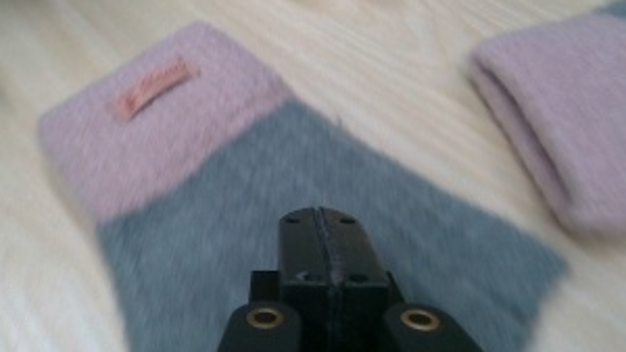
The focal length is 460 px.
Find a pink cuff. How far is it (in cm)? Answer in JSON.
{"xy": [174, 138], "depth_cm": 16.2}
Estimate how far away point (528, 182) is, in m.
0.150
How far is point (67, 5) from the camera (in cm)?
20.8
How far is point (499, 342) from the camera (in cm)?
11.5
